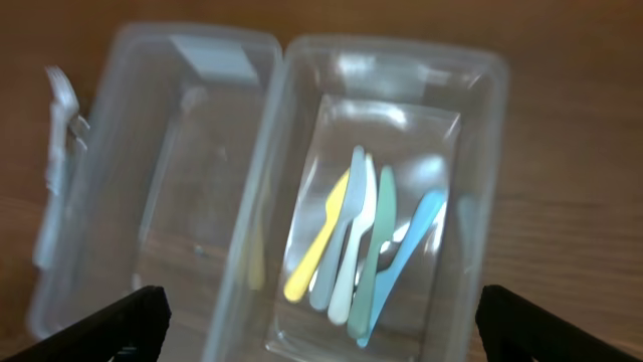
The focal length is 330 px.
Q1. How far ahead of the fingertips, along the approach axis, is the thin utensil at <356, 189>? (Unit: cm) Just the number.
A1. 24.5

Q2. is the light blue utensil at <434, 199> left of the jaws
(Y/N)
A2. N

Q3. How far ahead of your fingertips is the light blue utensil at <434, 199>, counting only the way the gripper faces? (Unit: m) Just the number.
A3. 0.223

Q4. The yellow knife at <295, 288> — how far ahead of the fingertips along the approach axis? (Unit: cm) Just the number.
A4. 19.9

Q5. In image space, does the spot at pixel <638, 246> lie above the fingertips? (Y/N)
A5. Y

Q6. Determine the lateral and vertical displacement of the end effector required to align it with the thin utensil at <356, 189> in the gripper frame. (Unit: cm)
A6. right: 3.9, down: 8.5

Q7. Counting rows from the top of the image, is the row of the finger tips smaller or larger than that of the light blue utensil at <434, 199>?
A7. larger

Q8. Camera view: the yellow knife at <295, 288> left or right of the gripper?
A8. left

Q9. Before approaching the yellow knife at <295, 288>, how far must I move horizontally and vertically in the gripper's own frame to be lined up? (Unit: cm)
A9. left: 2.6, down: 18.1

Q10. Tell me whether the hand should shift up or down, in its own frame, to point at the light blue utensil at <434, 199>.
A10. down

